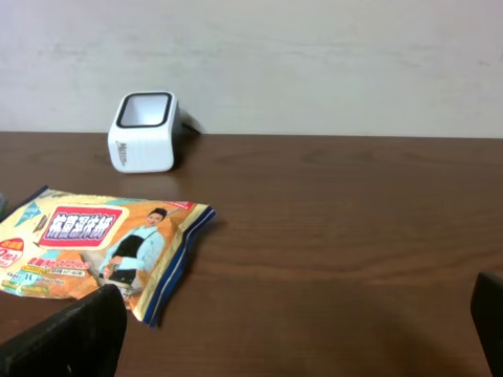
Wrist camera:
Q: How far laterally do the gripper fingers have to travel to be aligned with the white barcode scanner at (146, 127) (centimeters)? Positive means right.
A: -20.6
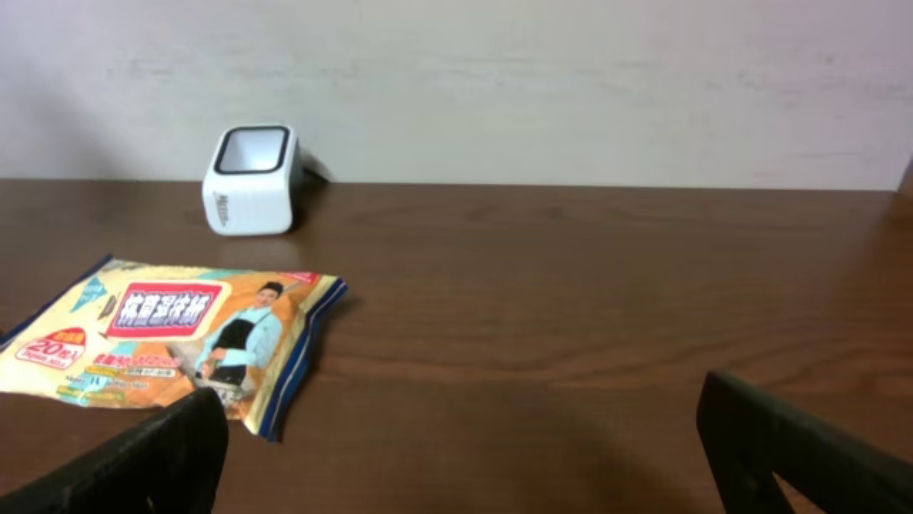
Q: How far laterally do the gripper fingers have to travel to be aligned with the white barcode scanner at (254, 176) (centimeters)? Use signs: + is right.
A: -20.3
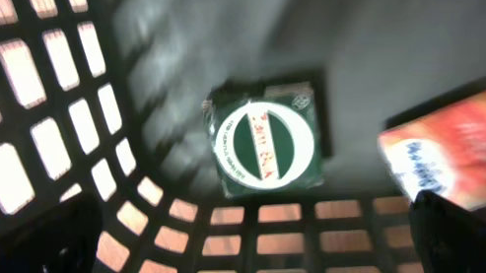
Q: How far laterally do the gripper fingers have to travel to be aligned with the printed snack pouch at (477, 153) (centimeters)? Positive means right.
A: 11.4
